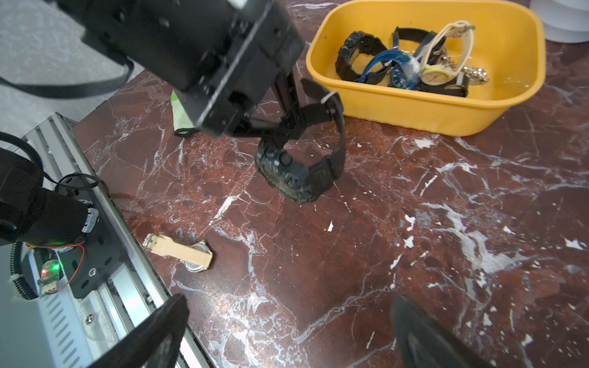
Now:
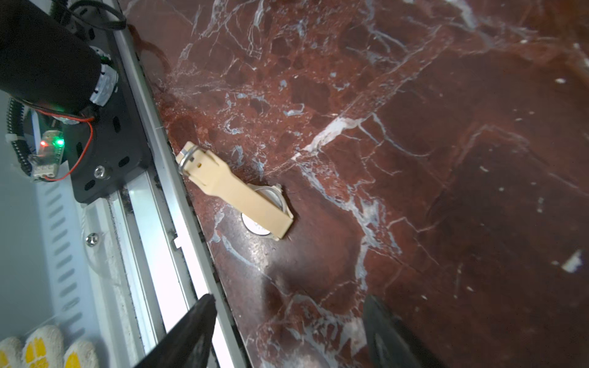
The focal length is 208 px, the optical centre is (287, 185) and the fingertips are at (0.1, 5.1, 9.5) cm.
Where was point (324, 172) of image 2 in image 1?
[226, 226]
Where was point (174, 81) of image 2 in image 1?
[135, 204]
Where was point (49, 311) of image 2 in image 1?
out of view
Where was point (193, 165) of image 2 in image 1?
[152, 244]
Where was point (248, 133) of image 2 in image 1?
[183, 219]
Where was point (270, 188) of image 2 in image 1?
[199, 243]
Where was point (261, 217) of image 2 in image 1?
[194, 259]
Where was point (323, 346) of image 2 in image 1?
[239, 315]
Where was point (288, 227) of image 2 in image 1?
[210, 260]
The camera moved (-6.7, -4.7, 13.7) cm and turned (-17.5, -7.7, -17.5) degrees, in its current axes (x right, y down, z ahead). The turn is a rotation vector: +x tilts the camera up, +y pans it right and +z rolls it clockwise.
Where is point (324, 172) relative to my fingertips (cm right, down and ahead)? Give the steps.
Match in image 1: (226, 226)
Lens distortion: small
With the camera's turn undone = (226, 226) rotated by (17.5, 7.7, 17.5) degrees = (256, 147)
Disparity in x = 256 − 324 = -68 px
Pixels from centre = 256 − 287 = -31 px
Depth = (focal length × move right − pixels from centre × move ahead) ÷ disparity = (208 × (-6.7) − (-31) × 13.7) ÷ (-68) = (-1393.6 − (-424.7)) ÷ (-68) = -968.9 ÷ (-68) = 14.2 cm
Right of the camera = (x − centre x) × depth ÷ focal length = (324 − 287) × 14.2 ÷ 208 = 2.5 cm
Down from the camera = (y − centre y) × depth ÷ focal length = (172 − 185) × 14.2 ÷ 208 = -0.9 cm
From the fingertips = (right, down, depth) − fingertips = (2.5, -0.9, 14.2) − (0.1, 5.1, 9.5) = (2.4, -6.0, 4.7) cm
Between the fingers? no
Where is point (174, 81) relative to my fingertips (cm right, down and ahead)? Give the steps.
Match in image 1: (135, 204)
Lens distortion: small, but non-square pixels can throw off triangulation
Estimated depth ≈ 18.7 cm
Right of the camera ≈ -10.2 cm
Down from the camera ≈ -8.7 cm
From the fingertips = (right, down, depth) − fingertips = (-10.2, -8.7, 18.7) − (0.1, 5.1, 9.5) = (-10.3, -13.8, 9.2) cm
Between the fingers? no
